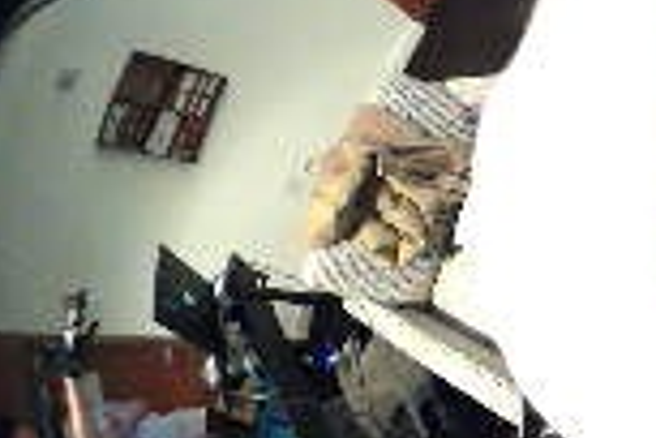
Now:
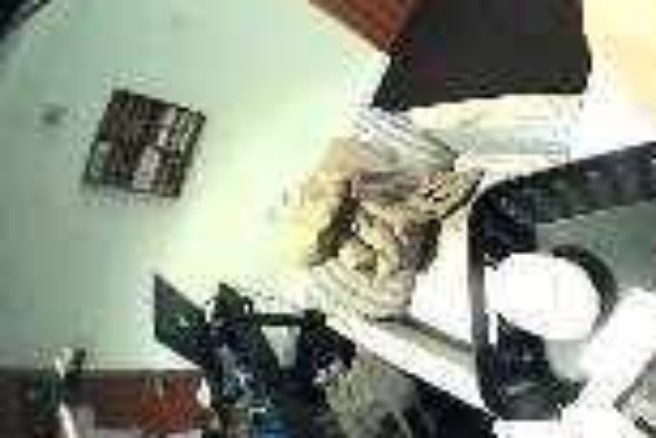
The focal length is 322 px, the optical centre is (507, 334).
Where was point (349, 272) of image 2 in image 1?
[369, 254]
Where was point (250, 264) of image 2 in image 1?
[269, 232]
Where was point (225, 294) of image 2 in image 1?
[236, 267]
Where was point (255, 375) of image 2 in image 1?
[262, 359]
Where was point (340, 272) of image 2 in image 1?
[359, 254]
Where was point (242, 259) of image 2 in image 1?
[260, 228]
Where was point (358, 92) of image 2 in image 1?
[390, 60]
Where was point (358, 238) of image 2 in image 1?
[380, 218]
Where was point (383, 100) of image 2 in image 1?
[418, 68]
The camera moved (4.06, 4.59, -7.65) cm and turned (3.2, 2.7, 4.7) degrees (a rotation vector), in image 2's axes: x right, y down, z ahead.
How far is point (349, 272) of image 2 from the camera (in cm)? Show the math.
Same point in image 1: (369, 254)
Lens distortion: too large to triangulate
Depth ≈ 87.4 cm
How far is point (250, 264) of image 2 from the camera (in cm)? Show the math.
Same point in image 1: (269, 232)
Lens distortion: too large to triangulate
Depth ≈ 178.3 cm
